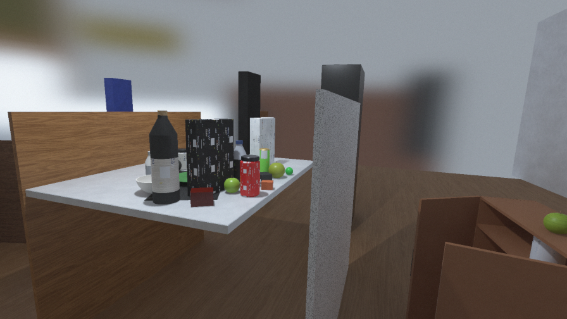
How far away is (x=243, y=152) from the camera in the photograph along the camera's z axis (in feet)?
3.93

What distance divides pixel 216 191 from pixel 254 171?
0.18 metres

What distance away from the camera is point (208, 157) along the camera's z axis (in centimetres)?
103.8

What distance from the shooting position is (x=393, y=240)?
2.30 metres

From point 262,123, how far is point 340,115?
0.56 metres

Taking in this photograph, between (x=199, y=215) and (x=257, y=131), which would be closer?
(x=199, y=215)

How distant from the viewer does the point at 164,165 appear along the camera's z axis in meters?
0.93

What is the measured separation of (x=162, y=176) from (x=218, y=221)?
26.5cm

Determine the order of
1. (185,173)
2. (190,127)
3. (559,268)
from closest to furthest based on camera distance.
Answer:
1. (559,268)
2. (190,127)
3. (185,173)

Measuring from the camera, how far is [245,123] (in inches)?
111.78

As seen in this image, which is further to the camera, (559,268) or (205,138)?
(205,138)

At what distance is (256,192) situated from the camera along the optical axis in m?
1.05

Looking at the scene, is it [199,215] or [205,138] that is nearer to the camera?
[199,215]

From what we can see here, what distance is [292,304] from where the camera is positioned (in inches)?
59.79

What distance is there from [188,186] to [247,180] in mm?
219

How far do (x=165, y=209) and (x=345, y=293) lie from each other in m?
1.20

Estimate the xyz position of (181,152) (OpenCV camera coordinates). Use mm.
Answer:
(-520, -37, 1446)

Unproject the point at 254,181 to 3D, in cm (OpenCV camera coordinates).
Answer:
(-10.6, 8.1, 104.2)

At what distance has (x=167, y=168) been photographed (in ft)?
3.05

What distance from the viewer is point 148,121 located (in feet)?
5.29

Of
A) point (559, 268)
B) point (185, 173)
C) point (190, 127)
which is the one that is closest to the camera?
point (559, 268)

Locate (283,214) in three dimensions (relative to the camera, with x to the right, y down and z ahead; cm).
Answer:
(-0.3, 54.7, 282.0)

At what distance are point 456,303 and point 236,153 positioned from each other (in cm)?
91.3
